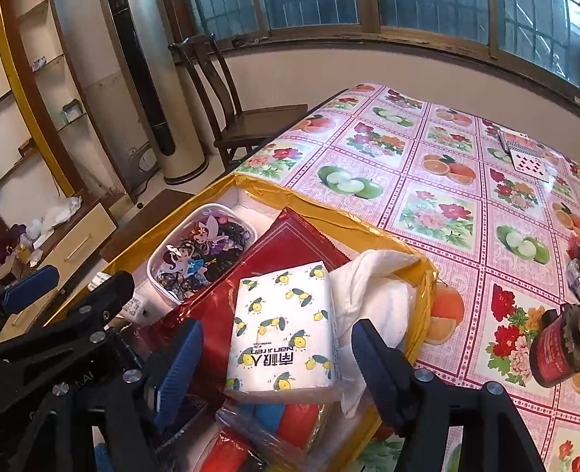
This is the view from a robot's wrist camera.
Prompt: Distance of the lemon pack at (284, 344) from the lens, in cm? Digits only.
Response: 11.9

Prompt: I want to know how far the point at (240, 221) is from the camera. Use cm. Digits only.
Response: 24.2

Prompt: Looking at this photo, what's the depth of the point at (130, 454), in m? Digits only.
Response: 0.037

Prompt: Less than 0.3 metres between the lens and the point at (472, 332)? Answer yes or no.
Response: Yes.

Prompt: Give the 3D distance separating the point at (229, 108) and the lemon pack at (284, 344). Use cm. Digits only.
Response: 134.9

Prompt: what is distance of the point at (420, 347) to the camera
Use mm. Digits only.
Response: 145

